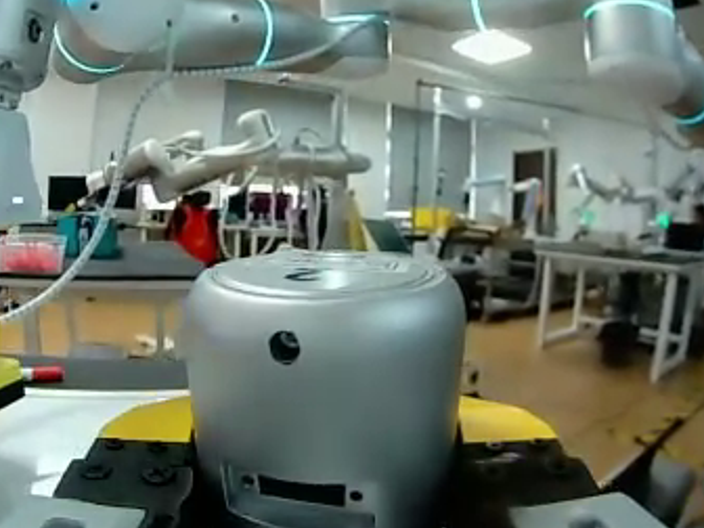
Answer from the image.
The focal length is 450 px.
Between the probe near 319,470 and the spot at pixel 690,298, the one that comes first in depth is the probe near 319,470.
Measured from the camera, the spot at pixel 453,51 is 3.92 m away.
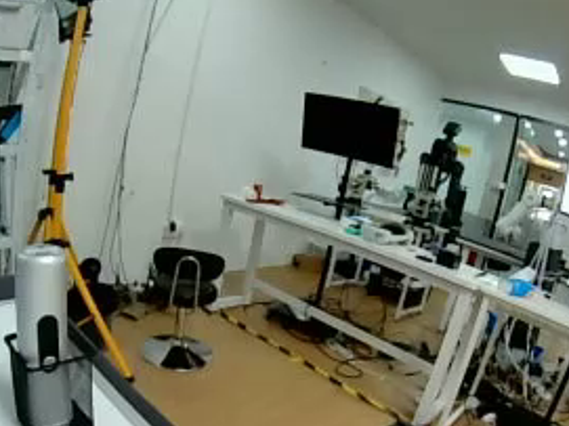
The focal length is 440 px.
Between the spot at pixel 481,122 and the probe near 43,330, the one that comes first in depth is the probe near 43,330.
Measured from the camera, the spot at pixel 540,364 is 2.45 m away.
